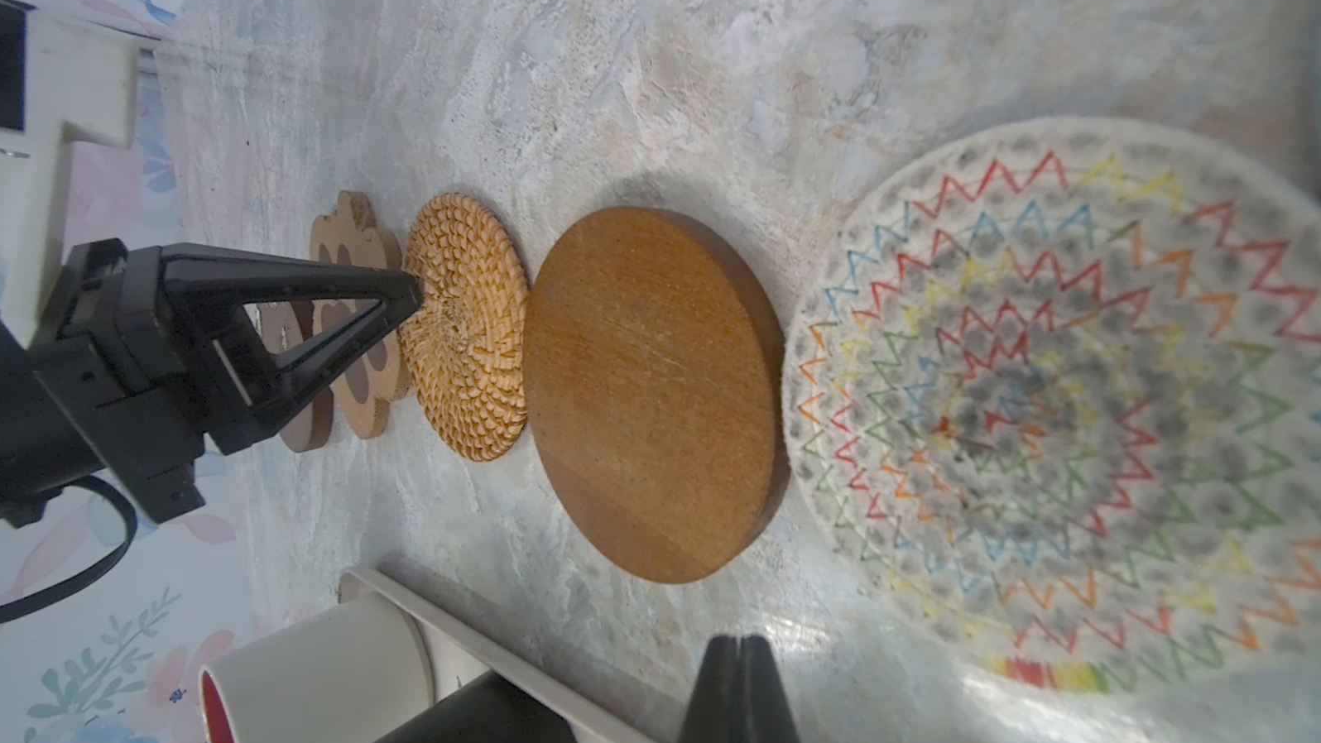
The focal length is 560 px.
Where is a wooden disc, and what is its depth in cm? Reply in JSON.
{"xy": [655, 338], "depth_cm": 16.1}
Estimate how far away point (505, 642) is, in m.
0.26
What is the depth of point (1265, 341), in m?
0.09
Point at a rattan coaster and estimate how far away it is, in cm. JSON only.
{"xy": [467, 328], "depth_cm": 23.4}
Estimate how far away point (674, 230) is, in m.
0.15
